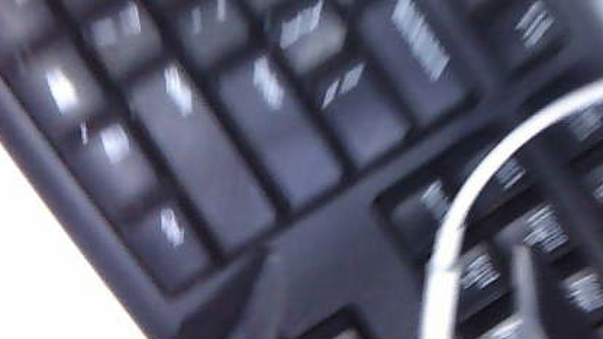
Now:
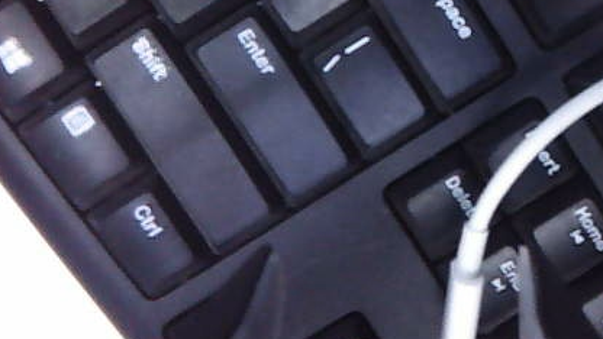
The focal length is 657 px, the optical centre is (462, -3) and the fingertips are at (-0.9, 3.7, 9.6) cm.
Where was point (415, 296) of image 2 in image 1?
[399, 291]
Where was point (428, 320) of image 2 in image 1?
[411, 312]
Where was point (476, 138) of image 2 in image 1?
[449, 154]
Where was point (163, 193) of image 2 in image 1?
[186, 205]
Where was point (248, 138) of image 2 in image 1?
[259, 159]
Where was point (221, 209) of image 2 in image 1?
[233, 218]
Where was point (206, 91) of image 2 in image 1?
[225, 120]
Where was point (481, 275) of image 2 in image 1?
[457, 270]
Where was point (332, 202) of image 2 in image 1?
[328, 211]
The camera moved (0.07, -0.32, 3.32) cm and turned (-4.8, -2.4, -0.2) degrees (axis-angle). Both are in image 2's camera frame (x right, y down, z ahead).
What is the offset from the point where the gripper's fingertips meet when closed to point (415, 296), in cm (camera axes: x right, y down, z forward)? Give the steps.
Match in image 1: (399, 291)
Lens distortion: small
Corrected for the turn = (399, 291) rotated by (4.8, 2.4, 0.2) degrees = (427, 226)
Shift in y = 226 - 296 = -70 px
Pixels from centre = 226 - (-3) = 229 px
Depth = (focal length * move down - pixels from centre * move ahead) / shift = (657 * (-0.32) - 229 * 3.32) / (-70) = (-210.24 - 760.28) / (-70) = -970.52 / (-70) = 13.9 cm
Right of the camera = (x - centre x) * depth / focal length = (415 - 462) * 13.9 / 657 = -1.0 cm
Down from the camera = (y - centre y) * depth / focal length = (296 - (-3)) * 13.9 / 657 = 6.3 cm
From the fingertips = (right, down, depth) - fingertips = (-1.0, 6.3, 13.9) - (-0.9, 3.7, 9.6) = (-0.1, 2.6, 4.3) cm
Would closing now pinch that exact spot? no
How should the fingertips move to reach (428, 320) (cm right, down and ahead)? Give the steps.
Match in image 1: (411, 312)
Lens distortion: small
Corrected for the turn = (411, 312) rotated by (4.8, 2.4, 0.2) degrees = (439, 246)
Shift in y = 246 - 320 = -74 px
Pixels from centre = 246 - (-3) = 249 px
Depth = (focal length * move down - pixels from centre * move ahead) / shift = (657 * (-0.32) - 249 * 3.32) / (-74) = (-210.24 - 826.68) / (-74) = -1036.92 / (-74) = 14.0 cm
Right of the camera = (x - centre x) * depth / focal length = (428 - 462) * 14.0 / 657 = -0.7 cm
Down from the camera = (y - centre y) * depth / focal length = (320 - (-3)) * 14.0 / 657 = 6.9 cm
From the fingertips = (right, down, depth) - fingertips = (-0.7, 6.9, 14.0) - (-0.9, 3.7, 9.6) = (0.2, 3.2, 4.4) cm
Would closing now pinch that exact spot? no
